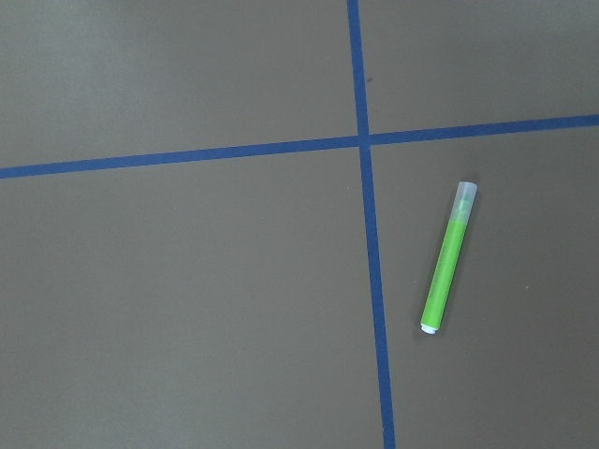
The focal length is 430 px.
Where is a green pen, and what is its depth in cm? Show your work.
Pixel: (466, 189)
Opposite edges: (427, 333), (468, 182)
Apparent size = sqrt((468 - 427)^2 + (333 - 182)^2) = 156 px
Actual size: about 13.4 cm
Depth = focal length * actual size / apparent size = 430 * 13.4 / 156 = 36.9 cm
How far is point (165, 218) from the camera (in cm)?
40.3
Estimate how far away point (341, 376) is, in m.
0.39
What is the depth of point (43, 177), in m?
0.41
